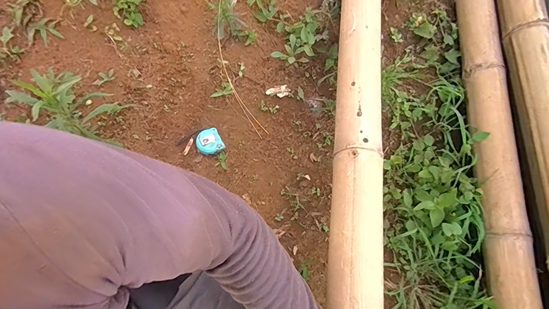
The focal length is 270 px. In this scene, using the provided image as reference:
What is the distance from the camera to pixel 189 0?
68.8 centimetres

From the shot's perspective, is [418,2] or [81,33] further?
[418,2]

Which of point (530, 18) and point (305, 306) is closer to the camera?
point (305, 306)

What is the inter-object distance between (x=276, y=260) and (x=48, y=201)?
0.244 meters

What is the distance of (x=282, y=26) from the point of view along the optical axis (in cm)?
69.0

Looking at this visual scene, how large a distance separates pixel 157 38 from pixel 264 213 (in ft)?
1.656

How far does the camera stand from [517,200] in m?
0.540

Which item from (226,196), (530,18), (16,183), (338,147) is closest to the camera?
(16,183)

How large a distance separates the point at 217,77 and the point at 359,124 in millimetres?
381

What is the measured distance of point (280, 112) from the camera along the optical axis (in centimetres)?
68.5

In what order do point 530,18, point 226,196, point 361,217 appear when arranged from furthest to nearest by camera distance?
point 530,18, point 361,217, point 226,196

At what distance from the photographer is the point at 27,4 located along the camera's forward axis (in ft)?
2.211

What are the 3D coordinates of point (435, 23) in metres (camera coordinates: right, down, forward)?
(0.444, -0.360, 0.748)

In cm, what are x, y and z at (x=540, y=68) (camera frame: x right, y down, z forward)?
(55.3, -17.9, 56.5)

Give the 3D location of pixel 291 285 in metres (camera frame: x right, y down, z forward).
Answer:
(0.020, 0.156, 0.324)

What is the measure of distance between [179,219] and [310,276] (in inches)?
17.31

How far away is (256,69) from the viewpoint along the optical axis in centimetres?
68.9

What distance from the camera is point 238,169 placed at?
0.642m

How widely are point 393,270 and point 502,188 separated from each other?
28.3 cm

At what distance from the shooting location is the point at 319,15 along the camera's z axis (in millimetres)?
665

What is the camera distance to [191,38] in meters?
0.694

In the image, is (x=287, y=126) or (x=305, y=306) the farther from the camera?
(x=287, y=126)

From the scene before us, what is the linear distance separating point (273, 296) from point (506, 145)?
588mm
